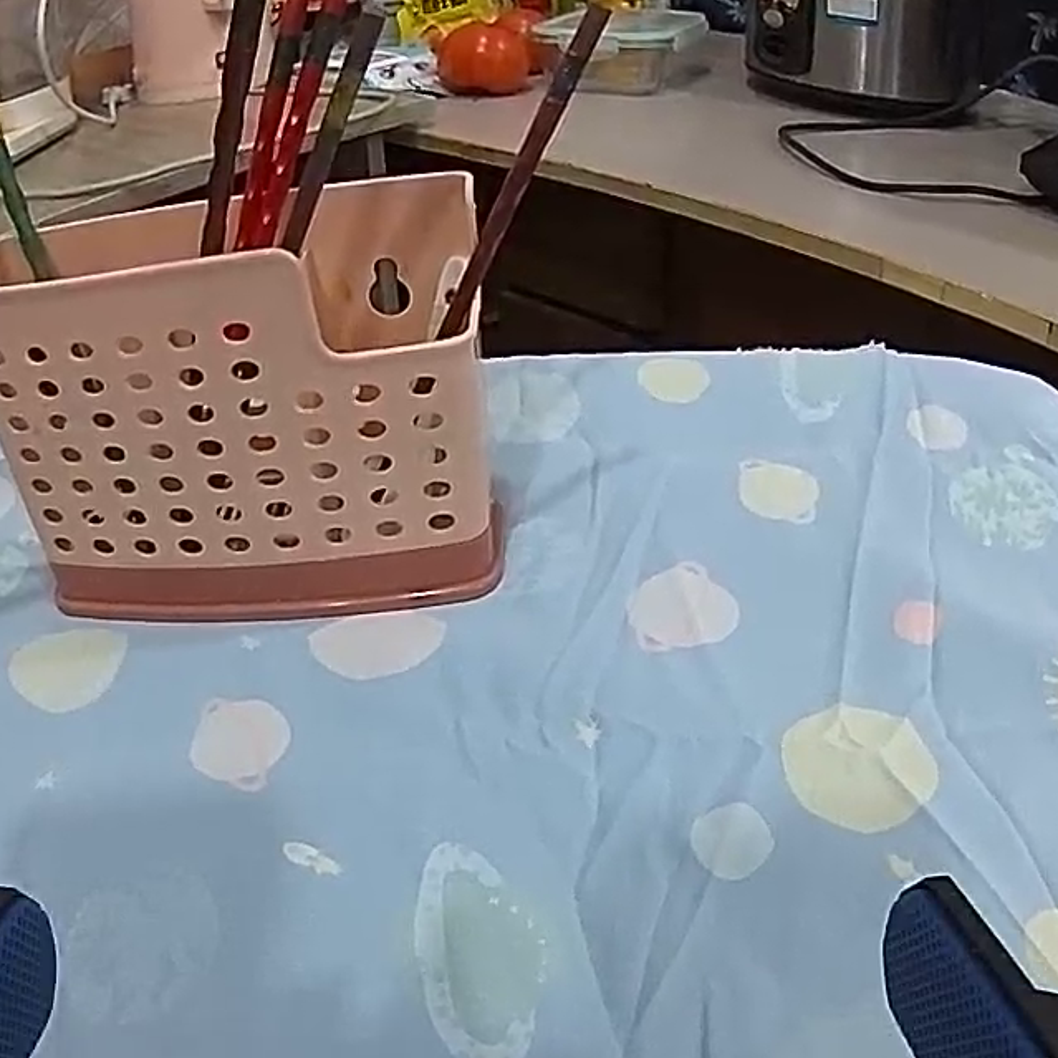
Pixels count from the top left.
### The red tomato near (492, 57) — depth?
89.6 cm

